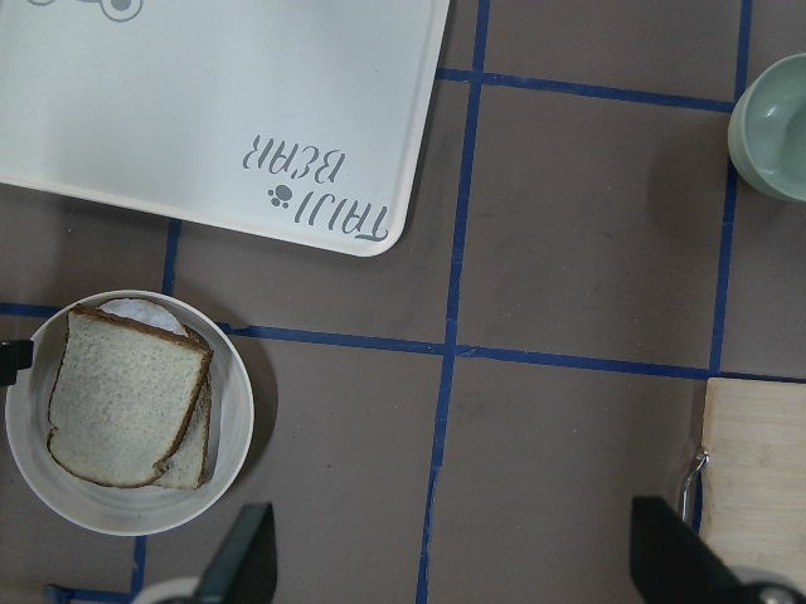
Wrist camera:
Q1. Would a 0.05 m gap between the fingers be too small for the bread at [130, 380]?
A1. Yep.

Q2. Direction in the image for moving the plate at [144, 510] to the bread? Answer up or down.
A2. Up.

